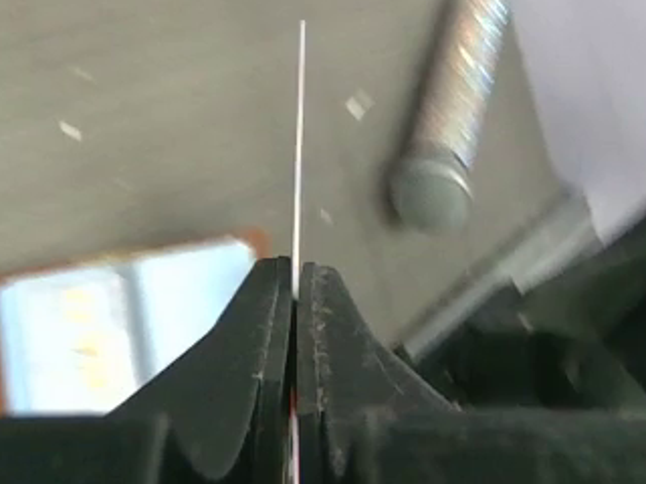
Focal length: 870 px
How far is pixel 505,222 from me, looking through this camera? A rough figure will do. 73 cm.
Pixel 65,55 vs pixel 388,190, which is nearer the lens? Pixel 65,55.
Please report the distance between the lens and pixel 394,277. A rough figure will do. 59 cm.
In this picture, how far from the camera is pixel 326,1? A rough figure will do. 56 cm.
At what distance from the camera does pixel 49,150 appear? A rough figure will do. 38 cm.
